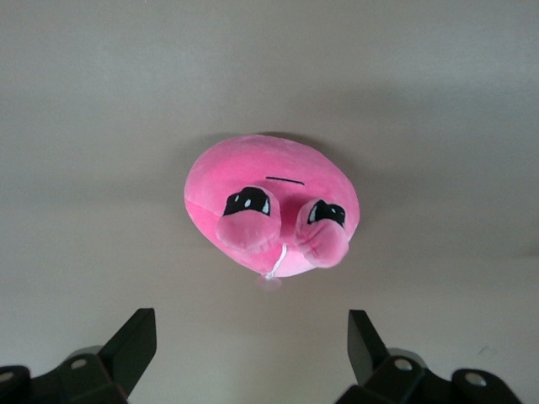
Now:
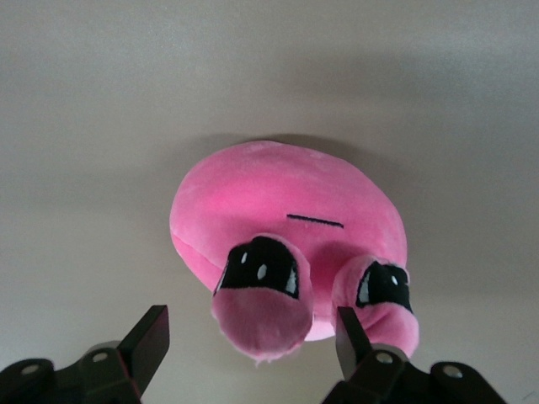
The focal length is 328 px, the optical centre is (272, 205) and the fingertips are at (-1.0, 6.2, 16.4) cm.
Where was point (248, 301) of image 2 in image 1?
[239, 218]
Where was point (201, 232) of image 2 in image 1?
[208, 194]
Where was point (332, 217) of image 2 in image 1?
[296, 178]
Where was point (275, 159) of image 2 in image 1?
[258, 143]
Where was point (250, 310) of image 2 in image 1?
[240, 222]
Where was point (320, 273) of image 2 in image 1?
[288, 213]
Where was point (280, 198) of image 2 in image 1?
[261, 166]
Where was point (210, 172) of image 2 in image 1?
[213, 154]
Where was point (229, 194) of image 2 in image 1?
[227, 166]
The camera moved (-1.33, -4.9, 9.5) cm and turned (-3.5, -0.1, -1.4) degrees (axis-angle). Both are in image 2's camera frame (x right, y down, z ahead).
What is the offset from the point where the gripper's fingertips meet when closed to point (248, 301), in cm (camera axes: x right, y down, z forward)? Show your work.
Match in image 1: (239, 218)
Lens distortion: small
Without the rotation = (239, 218) rotated by (3.5, 0.1, 1.4) degrees = (240, 197)
Disparity in y = 197 − 301 = -104 px
Pixels from centre = 197 − 205 = -8 px
Depth = (focal length × move down − pixels from centre × move ahead) / disparity = (328 × (-4.9) − (-8) × 9.5) / (-104) = (-1607.2 − (-76)) / (-104) = -1531.2 / (-104) = 14.7 cm
Right of the camera = (x − centre x) × depth / focal length = (248 − 272) × 14.7 / 328 = -1.1 cm
Down from the camera = (y − centre y) × depth / focal length = (301 − 205) × 14.7 / 328 = 4.3 cm
From the fingertips = (right, down, depth) − fingertips = (-1.1, 4.3, 14.7) − (-1.0, 6.2, 16.4) = (-0.1, -1.9, -1.7) cm
Would closing now pinch that exact spot? no
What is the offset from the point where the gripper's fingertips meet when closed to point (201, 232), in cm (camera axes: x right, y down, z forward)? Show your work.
Match in image 1: (208, 194)
Lens distortion: small
Without the rotation = (208, 194) rotated by (3.5, 0.1, 1.4) degrees = (209, 172)
Disparity in y = 172 − 232 = -60 px
Pixels from centre = 172 − 205 = -33 px
Depth = (focal length × move down − pixels from centre × move ahead) / disparity = (328 × (-4.9) − (-33) × 9.5) / (-60) = (-1607.2 − (-313.5)) / (-60) = -1293.7 / (-60) = 21.6 cm
Right of the camera = (x − centre x) × depth / focal length = (201 − 272) × 21.6 / 328 = -4.7 cm
Down from the camera = (y − centre y) × depth / focal length = (232 − 205) × 21.6 / 328 = 1.8 cm
From the fingertips = (right, down, depth) − fingertips = (-4.7, 1.8, 21.6) − (-1.0, 6.2, 16.4) = (-3.7, -4.4, 5.2) cm
Would closing now pinch that exact spot? no
